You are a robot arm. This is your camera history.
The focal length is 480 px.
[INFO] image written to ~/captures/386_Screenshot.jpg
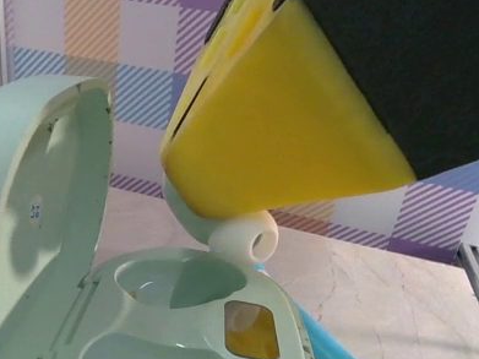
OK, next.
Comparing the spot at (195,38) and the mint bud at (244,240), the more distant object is the spot at (195,38).
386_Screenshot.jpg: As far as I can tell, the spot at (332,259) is 60.2 centimetres from the camera.
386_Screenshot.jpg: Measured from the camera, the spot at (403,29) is 6.8 centimetres away.
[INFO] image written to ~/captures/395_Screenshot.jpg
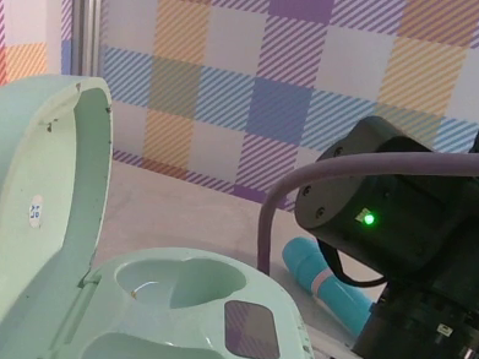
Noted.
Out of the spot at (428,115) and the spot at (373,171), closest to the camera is the spot at (373,171).
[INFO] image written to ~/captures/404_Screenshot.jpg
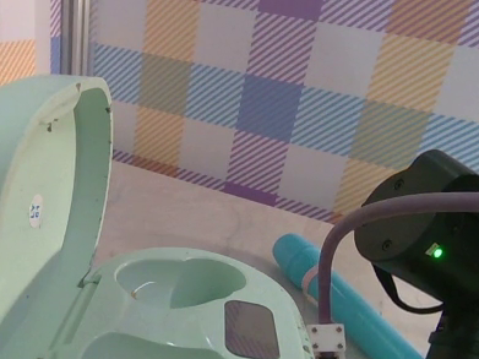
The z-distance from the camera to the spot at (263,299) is 8.7 centimetres.
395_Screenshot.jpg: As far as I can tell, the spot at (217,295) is 9.7 centimetres from the camera.
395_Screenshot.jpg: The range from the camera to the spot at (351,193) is 23.7 centimetres.
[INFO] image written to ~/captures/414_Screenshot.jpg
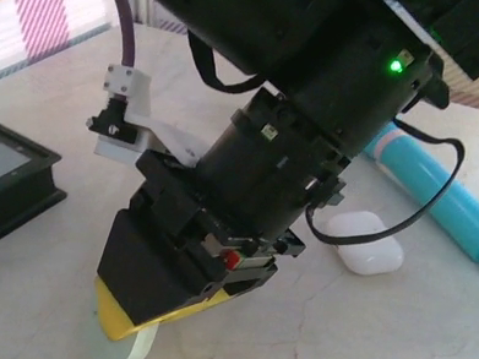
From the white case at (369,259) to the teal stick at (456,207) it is 9.8 centimetres.
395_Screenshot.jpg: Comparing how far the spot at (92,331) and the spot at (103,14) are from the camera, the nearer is the spot at (92,331).
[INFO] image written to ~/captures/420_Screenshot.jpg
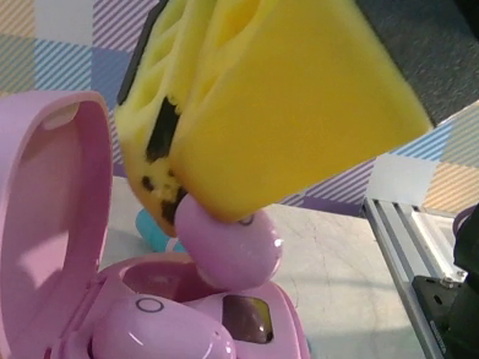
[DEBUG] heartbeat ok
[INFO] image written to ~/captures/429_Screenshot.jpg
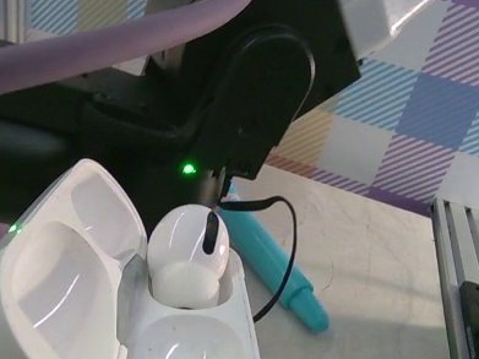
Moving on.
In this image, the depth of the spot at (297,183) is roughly 67.8 centimetres.
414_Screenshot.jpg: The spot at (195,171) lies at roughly 24.0 centimetres from the camera.
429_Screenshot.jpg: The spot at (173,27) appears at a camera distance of 9.7 centimetres.
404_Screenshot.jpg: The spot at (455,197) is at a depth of 23.5 centimetres.
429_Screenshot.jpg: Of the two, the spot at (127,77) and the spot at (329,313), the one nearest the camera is the spot at (127,77).
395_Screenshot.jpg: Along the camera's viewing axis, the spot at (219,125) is 78.8 centimetres out.
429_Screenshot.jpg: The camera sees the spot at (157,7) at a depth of 20.4 centimetres.
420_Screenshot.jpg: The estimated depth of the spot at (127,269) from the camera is 9.3 centimetres.
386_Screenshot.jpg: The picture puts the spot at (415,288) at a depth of 57.0 centimetres.
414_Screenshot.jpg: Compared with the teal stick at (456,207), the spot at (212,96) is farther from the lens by 18.3 centimetres.
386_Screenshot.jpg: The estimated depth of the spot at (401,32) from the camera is 6.8 centimetres.
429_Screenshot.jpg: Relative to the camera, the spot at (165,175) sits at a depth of 19.7 centimetres.
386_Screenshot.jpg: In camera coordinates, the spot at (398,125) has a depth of 7.1 centimetres.
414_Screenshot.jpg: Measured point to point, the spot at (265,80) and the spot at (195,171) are 5.5 centimetres apart.
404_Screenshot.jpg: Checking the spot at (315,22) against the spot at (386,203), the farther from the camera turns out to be the spot at (315,22).
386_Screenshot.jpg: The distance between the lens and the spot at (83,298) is 8.8 centimetres.
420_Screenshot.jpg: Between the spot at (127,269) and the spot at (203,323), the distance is 3.2 centimetres.
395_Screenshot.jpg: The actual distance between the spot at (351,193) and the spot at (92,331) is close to 18.4 centimetres.
